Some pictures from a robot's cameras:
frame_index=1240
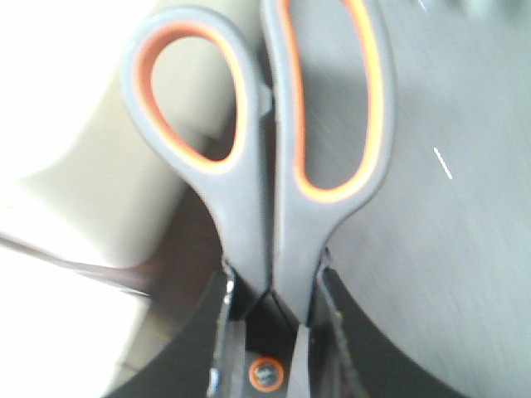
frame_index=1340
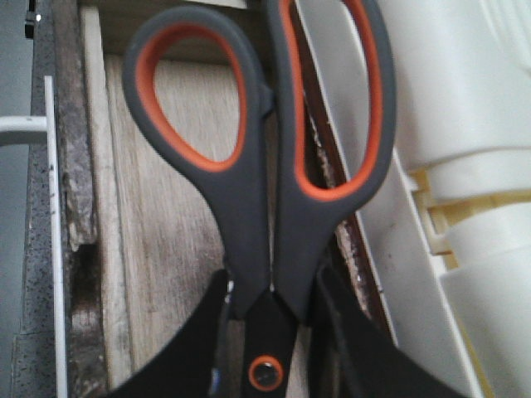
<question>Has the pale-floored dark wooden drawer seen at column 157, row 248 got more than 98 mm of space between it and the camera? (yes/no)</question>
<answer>Yes</answer>
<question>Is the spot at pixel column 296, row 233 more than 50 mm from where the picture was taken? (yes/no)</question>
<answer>Yes</answer>
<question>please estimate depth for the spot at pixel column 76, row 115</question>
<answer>146 mm</answer>
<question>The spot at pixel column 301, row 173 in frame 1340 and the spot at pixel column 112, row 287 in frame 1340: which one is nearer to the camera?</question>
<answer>The spot at pixel column 301, row 173 in frame 1340</answer>
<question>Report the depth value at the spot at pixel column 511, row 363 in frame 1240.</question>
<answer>331 mm</answer>
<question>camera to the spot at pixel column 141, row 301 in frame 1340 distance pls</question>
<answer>192 mm</answer>
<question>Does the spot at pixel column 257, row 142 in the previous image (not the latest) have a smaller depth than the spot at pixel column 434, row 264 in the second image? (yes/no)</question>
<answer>Yes</answer>
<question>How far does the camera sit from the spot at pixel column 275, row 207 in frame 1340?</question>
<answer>118 mm</answer>
